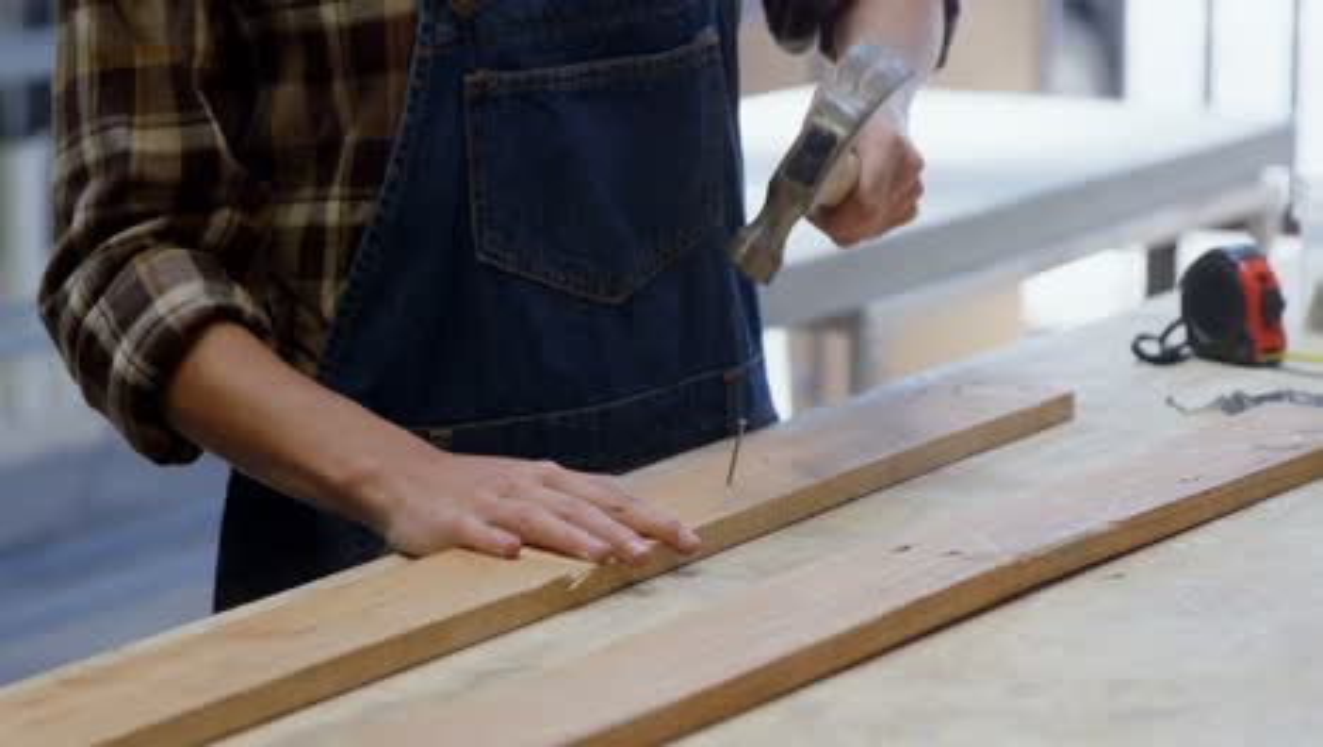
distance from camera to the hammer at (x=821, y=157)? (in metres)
1.98 meters.

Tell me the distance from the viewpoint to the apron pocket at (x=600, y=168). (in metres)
2.14 meters.

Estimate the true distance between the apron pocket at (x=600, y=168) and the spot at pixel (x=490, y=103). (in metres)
0.09 meters.

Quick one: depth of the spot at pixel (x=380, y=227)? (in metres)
2.08 meters.

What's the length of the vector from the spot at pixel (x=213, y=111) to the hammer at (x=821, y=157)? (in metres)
0.34 meters.

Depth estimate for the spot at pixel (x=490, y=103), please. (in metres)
2.09 meters.

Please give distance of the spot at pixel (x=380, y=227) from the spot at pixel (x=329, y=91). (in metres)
0.08 meters.

